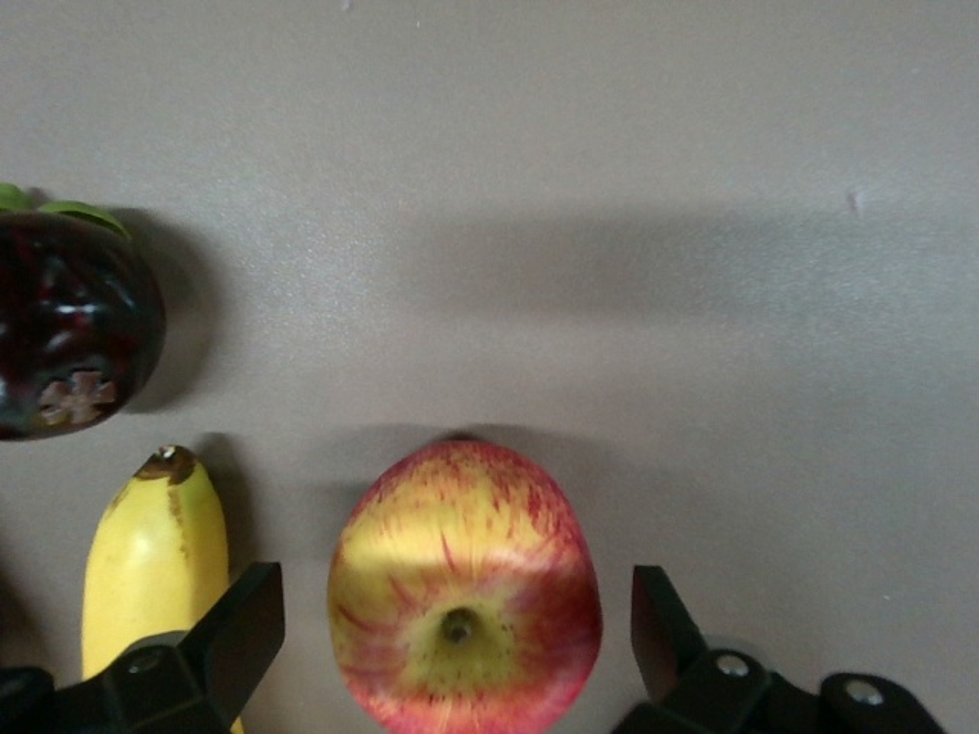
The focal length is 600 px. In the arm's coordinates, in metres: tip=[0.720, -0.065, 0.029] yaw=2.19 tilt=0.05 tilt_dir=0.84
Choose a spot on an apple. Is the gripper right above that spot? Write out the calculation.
Apple: at (462, 601)
Where the gripper would land: (457, 597)
Offset right in the picture ≈ 0.004 m
Offset up in the picture ≈ 0.016 m
Picture right, in the arm's axes = (cos(yaw), sin(yaw)) = (cos(2.19), sin(2.19)) = (-0.580, 0.814)
Picture up, in the arm's axes = (-sin(yaw), cos(yaw)) = (-0.814, -0.580)
Move = offset right × picture right + offset up × picture up = 0.004 × (-0.580, 0.814) + 0.016 × (-0.814, -0.580) = (-0.015, -0.006) m
Goal = tip + move = (0.720, -0.065) + (-0.015, -0.006) = (0.705, -0.071) m
Distance to move = √((-0.015)² + (-0.006)²) = 0.016 m
Lined up (within 0.02 m)? 0.016 < 0.02, so yes
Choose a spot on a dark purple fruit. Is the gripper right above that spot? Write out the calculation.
Dark purple fruit: at (69, 324)
Where the gripper would land: (457, 597)
Offset right in the picture ≈ -0.090 m
Offset up in the picture ≈ 0.079 m
Picture right, in the arm's axes = (cos(yaw), sin(yaw)) = (cos(2.19), sin(2.19)) = (-0.580, 0.814)
Picture up, in the arm's axes = (-sin(yaw), cos(yaw)) = (-0.814, -0.580)
Move = offset right × picture right + offset up × picture up = -0.090 × (-0.580, 0.814) + 0.079 × (-0.814, -0.580) = (-0.012, -0.119) m
Goal = tip + move = (0.720, -0.065) + (-0.012, -0.119) = (0.708, -0.184) m
Distance to move = √((-0.012)² + (-0.119)²) = 0.120 m
Lined up (within 0.02 m)? 0.120 ≥ 0.02, so no
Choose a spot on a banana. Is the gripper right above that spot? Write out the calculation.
Banana: at (155, 571)
Where the gripper would land: (457, 597)
Offset right in the picture ≈ -0.085 m
Offset up in the picture ≈ 0.009 m
Picture right, in the arm's axes = (cos(yaw), sin(yaw)) = (cos(2.19), sin(2.19)) = (-0.580, 0.814)
Picture up, in the arm's axes = (-sin(yaw), cos(yaw)) = (-0.814, -0.580)
Move = offset right × picture right + offset up × picture up = -0.085 × (-0.580, 0.814) + 0.009 × (-0.814, -0.580) = (0.042, -0.074) m
Goal = tip + move = (0.720, -0.065) + (0.042, -0.074) = (0.762, -0.139) m
Distance to move = √(0.042² + (-0.074)²) = 0.085 m
Lined up (within 0.02 m)? 0.085 ≥ 0.02, so no
